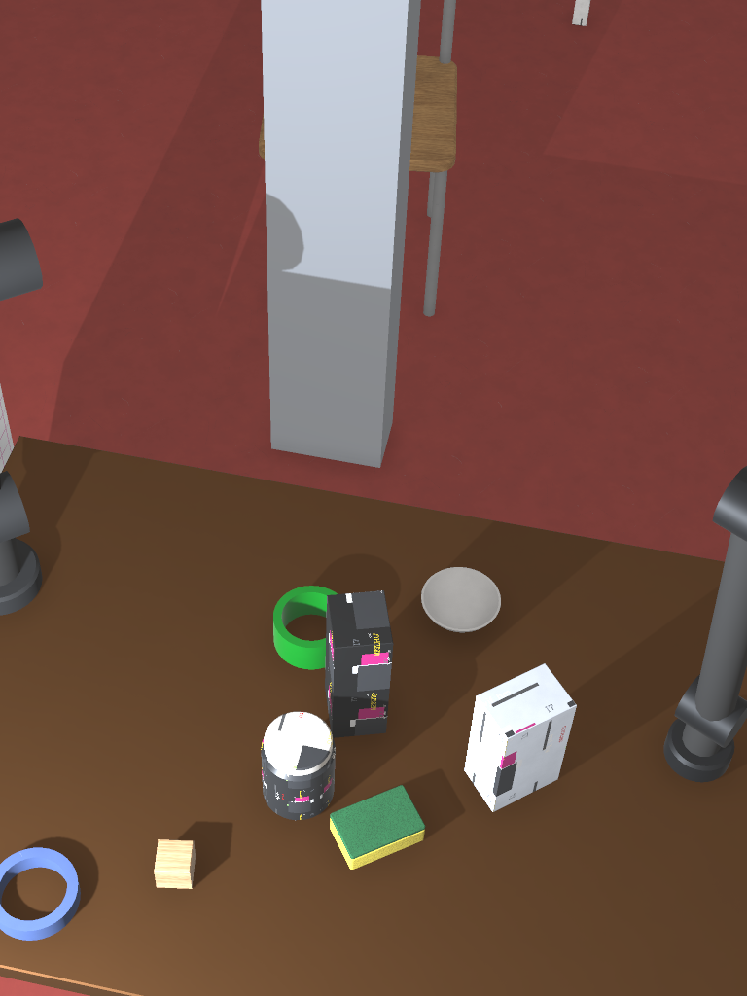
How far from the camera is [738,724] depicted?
5.730 ft

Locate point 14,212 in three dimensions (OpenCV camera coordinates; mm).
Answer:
(-925, -735, 3847)

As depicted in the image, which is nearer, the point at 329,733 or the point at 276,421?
the point at 329,733

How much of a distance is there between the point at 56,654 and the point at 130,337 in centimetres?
176.6

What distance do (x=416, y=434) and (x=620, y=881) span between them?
1776mm

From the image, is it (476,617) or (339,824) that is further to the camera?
(476,617)

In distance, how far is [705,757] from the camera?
179.7 centimetres

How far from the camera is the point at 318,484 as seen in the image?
129.18 inches

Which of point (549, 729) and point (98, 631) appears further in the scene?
point (98, 631)

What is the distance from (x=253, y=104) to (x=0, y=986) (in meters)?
2.565

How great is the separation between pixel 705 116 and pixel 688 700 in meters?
2.874

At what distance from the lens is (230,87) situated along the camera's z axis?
4.241 metres

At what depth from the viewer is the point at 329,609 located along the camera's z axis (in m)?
1.725

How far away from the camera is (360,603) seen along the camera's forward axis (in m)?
1.731

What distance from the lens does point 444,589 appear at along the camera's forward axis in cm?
198.1

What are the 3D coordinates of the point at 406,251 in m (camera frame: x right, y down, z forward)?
(0.083, -0.627, 3.804)

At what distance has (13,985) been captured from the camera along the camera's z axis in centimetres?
252.7
